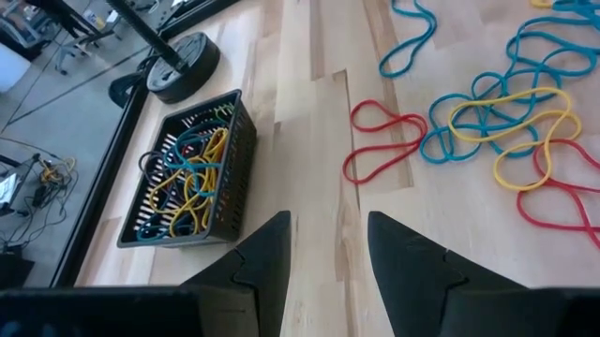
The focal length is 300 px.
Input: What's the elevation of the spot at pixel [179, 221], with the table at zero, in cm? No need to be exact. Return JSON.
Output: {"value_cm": 3}
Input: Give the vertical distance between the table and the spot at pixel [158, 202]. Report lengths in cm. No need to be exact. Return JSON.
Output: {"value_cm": 3}
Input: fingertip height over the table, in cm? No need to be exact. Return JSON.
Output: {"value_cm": 12}
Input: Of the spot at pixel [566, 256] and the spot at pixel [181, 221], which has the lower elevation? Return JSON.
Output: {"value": "spot at pixel [566, 256]"}
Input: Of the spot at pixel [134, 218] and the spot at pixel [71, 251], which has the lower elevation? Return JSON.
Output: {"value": "spot at pixel [71, 251]"}
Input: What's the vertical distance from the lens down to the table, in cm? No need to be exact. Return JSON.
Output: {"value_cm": 22}
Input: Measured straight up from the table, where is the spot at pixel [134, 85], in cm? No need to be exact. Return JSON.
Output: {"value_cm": 2}
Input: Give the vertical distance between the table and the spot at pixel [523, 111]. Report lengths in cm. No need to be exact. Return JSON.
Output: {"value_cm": 0}
